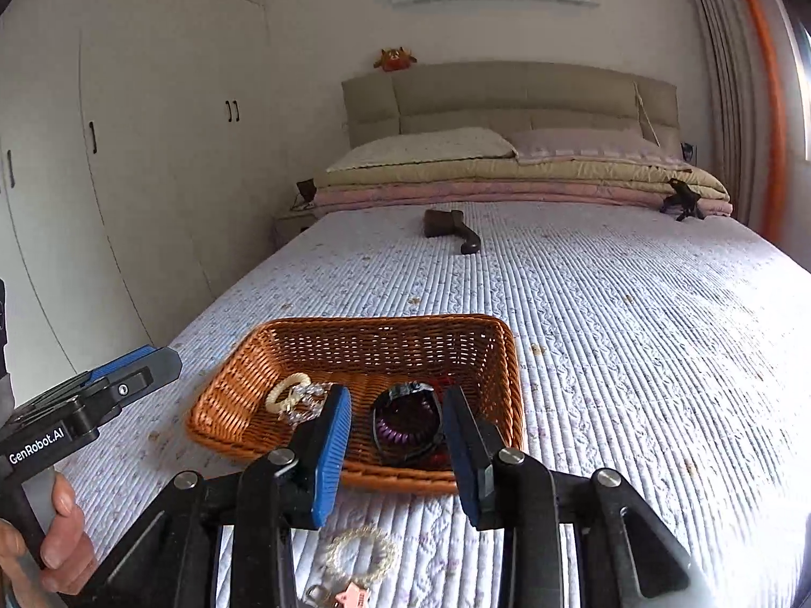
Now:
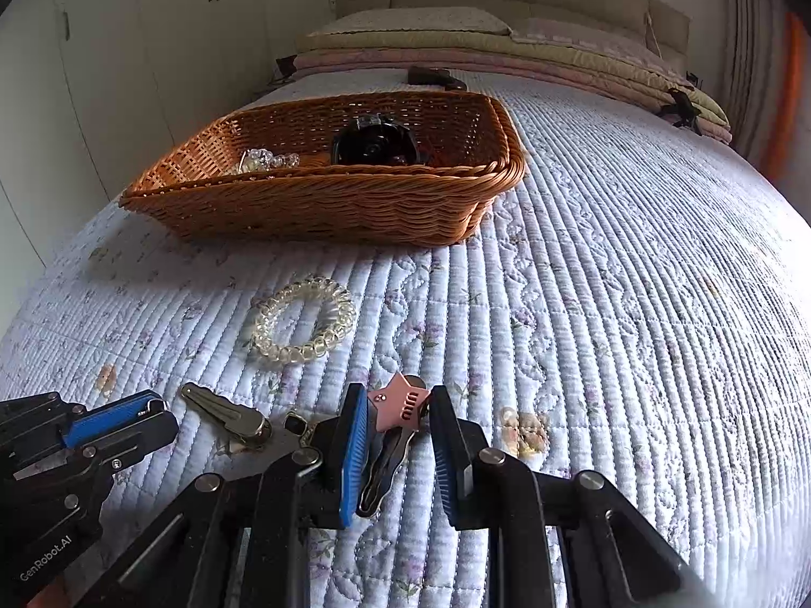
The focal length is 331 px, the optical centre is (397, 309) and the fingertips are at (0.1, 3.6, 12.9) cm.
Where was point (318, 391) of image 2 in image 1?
[376, 602]
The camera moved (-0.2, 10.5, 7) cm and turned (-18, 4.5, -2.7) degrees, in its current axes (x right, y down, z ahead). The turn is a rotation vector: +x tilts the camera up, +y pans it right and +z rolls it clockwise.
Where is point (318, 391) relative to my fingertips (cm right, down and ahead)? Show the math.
Match in image 1: (376, 602)
Lens distortion: too large to triangulate
Estimated depth ≈ 14.2 cm
Right of the camera ≈ -3.6 cm
Down from the camera ≈ 3.7 cm
From the fingertips = (right, down, depth) - fingertips = (-3.6, 3.7, 14.2) - (0.1, 3.6, 12.9) = (-3.7, 0.1, 1.3) cm
Between the fingers? maybe
